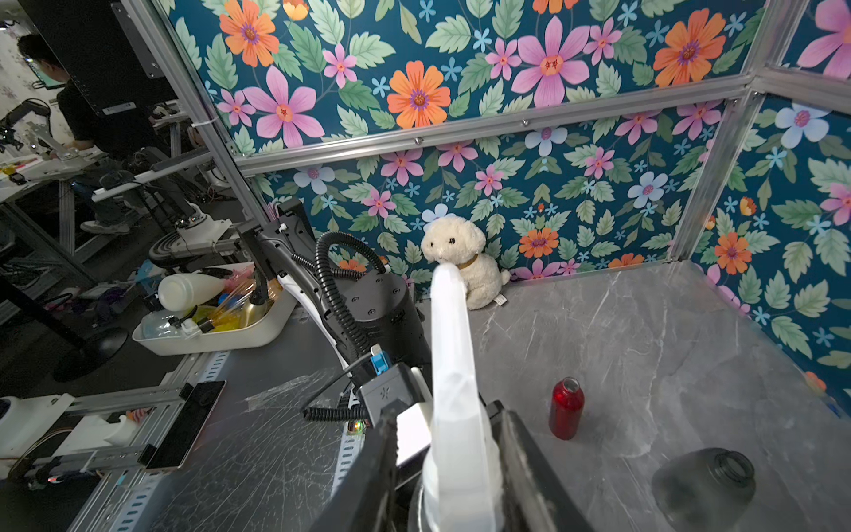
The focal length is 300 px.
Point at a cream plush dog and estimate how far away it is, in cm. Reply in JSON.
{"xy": [453, 240], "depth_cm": 68.2}
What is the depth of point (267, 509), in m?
0.497
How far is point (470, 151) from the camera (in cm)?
63.3
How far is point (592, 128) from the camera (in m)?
0.615
